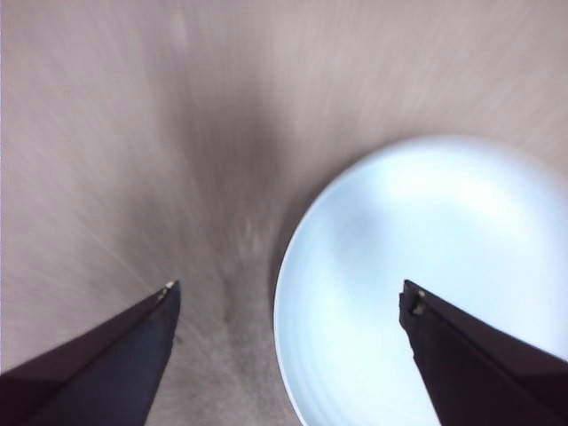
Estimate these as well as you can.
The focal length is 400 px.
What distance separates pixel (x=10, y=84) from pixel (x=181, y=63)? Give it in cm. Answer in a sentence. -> The actual distance between pixel (x=10, y=84) and pixel (x=181, y=63) is close to 11.5 cm.
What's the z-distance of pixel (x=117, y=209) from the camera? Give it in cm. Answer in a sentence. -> From the viewpoint of this photo, pixel (x=117, y=209) is 25.7 cm away.
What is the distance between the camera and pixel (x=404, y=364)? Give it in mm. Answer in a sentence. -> The estimated depth of pixel (x=404, y=364) from the camera is 242 mm.
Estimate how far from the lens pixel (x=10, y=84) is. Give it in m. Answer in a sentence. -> Along the camera's viewing axis, pixel (x=10, y=84) is 0.274 m out.
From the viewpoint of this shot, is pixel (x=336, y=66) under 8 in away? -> no
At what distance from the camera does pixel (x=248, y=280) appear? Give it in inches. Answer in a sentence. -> The z-distance from the camera to pixel (x=248, y=280) is 9.9 in.
